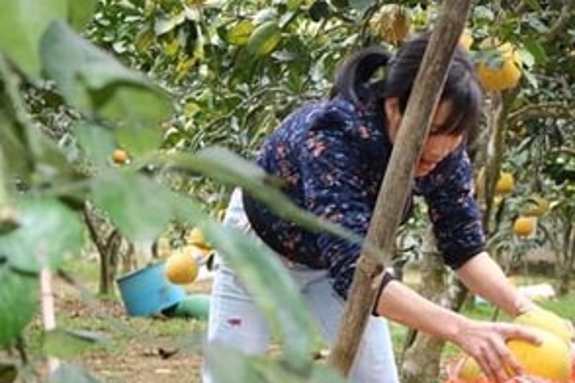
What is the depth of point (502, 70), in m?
3.441
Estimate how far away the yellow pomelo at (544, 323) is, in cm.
264.3
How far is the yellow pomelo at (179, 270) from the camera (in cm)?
810.2
